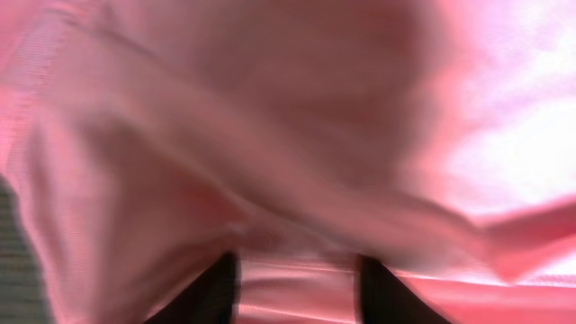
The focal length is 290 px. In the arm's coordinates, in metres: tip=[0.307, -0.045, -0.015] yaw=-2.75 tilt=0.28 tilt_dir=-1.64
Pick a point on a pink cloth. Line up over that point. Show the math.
Pink cloth: at (302, 133)
Going straight down, the gripper lands at: (287, 263)
Offset right in the picture ≈ 0.004 m
Offset up in the picture ≈ 0.044 m
Picture right, in the arm's axes = (cos(yaw), sin(yaw)) = (cos(-2.75), sin(-2.75)) = (-0.924, -0.382)
Picture up, in the arm's axes = (-sin(yaw), cos(yaw)) = (0.382, -0.924)
Move = offset right × picture right + offset up × picture up = 0.004 × (-0.924, -0.382) + 0.044 × (0.382, -0.924) = (0.013, -0.042) m
Goal = tip + move = (0.307, -0.045) + (0.013, -0.042) = (0.320, -0.087) m
Distance to move = √(0.013² + (-0.042)²) = 0.044 m
Already lined up (within 0.02 m)? 0.044 ≥ 0.02, so no
